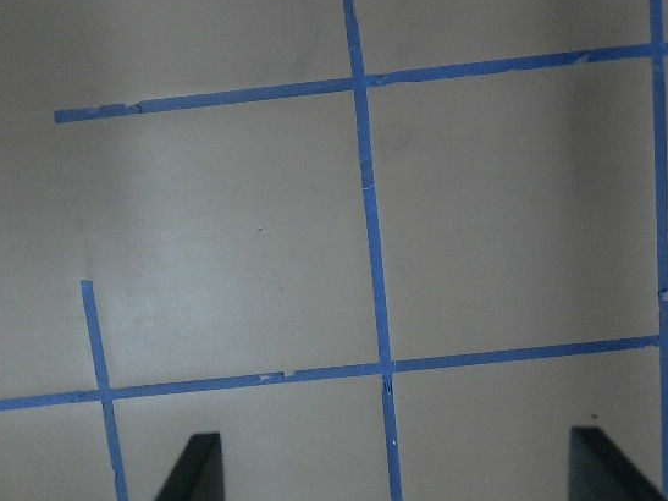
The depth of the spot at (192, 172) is 47.1 centimetres.
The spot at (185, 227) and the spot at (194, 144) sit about 6.9 centimetres from each other.
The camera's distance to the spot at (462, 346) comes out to 48.6 centimetres.
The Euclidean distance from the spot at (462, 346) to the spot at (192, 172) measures 27.0 centimetres.
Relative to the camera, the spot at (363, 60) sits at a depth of 45.0 centimetres.
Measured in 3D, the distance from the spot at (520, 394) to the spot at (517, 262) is 11.7 centimetres.
